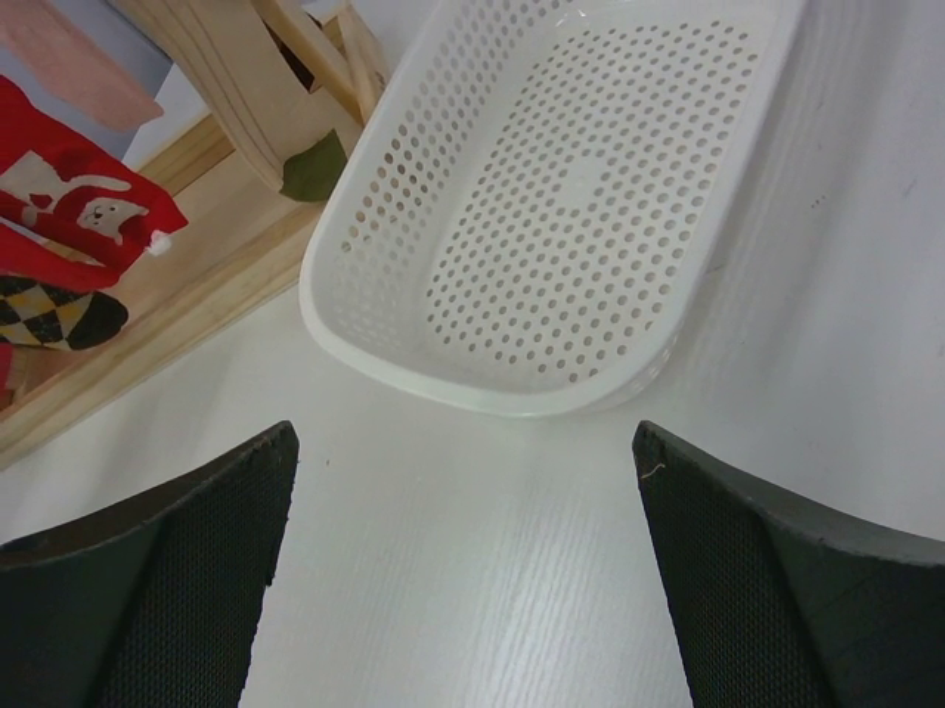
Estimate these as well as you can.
Question: From the camera's view, which side of the gripper is the diamond-checkered sock located at (x=40, y=316) on, left or right?
Answer: Left

Question: If the gripper moved sideways into the diamond-checkered sock located at (x=40, y=316), which side of the gripper, left or right, would lead into the contact, as the camera sees it?
Answer: Left

